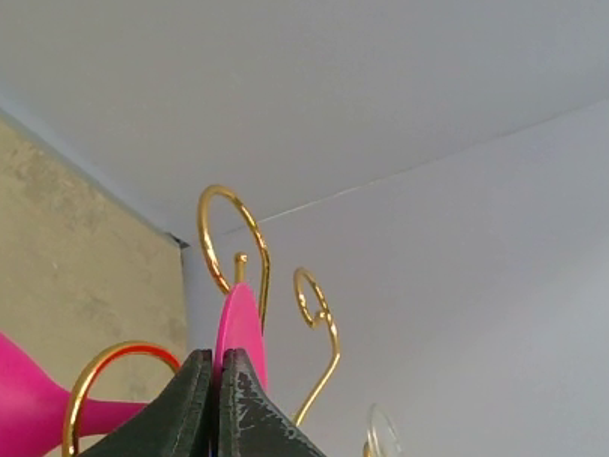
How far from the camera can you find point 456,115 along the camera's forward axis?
820 millimetres

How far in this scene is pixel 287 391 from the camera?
32.72 inches

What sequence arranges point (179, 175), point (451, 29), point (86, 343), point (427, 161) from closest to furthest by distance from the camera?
point (86, 343)
point (451, 29)
point (179, 175)
point (427, 161)

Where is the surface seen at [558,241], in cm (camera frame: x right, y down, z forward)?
(33.0, 1.8, 79.4)

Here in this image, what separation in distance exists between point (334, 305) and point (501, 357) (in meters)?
0.236

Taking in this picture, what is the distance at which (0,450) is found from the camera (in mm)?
146

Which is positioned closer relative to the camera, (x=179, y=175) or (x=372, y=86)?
(x=372, y=86)

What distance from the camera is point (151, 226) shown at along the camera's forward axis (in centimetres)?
87.1

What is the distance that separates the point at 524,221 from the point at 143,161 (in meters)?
0.521

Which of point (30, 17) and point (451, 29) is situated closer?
point (30, 17)

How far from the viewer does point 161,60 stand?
2.117ft

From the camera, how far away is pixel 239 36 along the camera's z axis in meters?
0.640

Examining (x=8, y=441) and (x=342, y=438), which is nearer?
(x=8, y=441)

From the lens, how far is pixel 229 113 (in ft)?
2.427

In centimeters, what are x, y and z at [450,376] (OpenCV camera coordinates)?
(18.8, 19.3, 77.0)

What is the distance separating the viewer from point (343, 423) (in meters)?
0.789

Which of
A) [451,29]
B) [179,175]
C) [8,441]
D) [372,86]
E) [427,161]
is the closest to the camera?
[8,441]

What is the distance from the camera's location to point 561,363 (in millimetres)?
736

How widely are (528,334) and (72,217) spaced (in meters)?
0.588

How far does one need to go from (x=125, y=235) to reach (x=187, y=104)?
20.7cm

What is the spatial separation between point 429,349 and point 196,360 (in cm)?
70.3

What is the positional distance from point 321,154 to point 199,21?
11.40 inches

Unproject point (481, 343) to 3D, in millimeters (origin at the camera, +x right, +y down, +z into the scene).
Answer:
(229, 150, 774)
